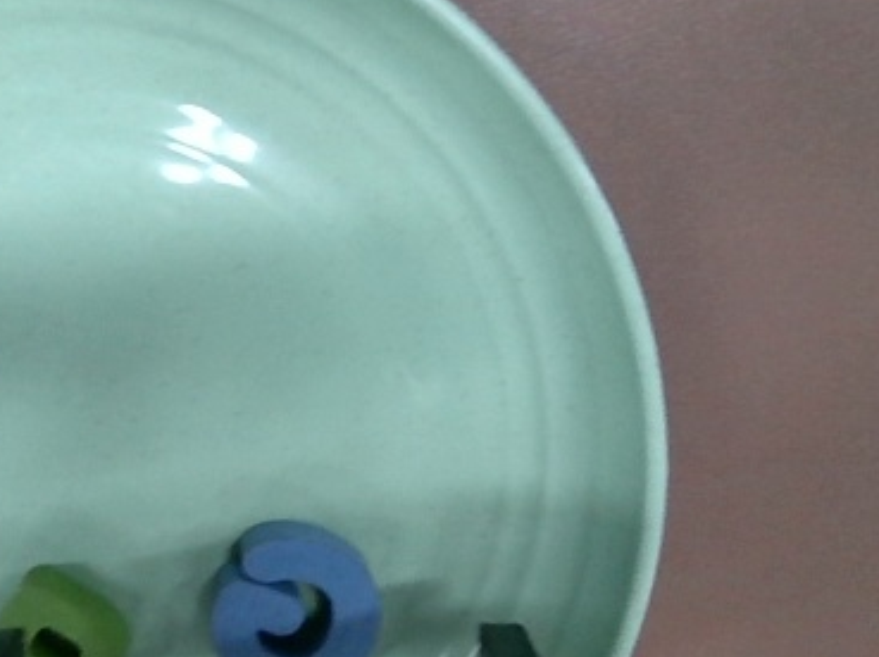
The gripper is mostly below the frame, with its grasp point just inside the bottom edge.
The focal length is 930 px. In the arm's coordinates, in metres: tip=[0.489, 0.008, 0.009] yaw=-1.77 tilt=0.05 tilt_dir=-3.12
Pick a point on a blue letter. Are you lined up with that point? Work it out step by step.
Blue letter: pixel (296, 612)
Where the gripper would land: (252, 643)
Error right in the image ≈ 0.008 m
Error up in the image ≈ 0.006 m
Image right, in the arm's axes = (cos(yaw), sin(yaw)) = (cos(-1.77), sin(-1.77)) = (-0.198, -0.980)
Image up, in the arm's axes = (-sin(yaw), cos(yaw)) = (0.980, -0.198)
Move = error right · image right + error up · image up = 0.008 · (-0.198, -0.980) + 0.006 · (0.980, -0.198) = (0.004, -0.009) m
Goal = tip + move = (0.489, 0.008) + (0.004, -0.009) = (0.493, -0.001) m
Distance to move = √(0.004² + (-0.009)²) = 0.010 m
Lined up (within 0.02 m)? 0.010 < 0.02, so yes
